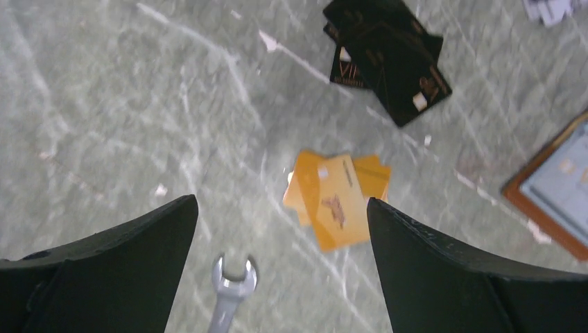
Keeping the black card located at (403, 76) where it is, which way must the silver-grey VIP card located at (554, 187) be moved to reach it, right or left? Left
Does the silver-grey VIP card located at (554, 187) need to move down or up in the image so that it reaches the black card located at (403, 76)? Up
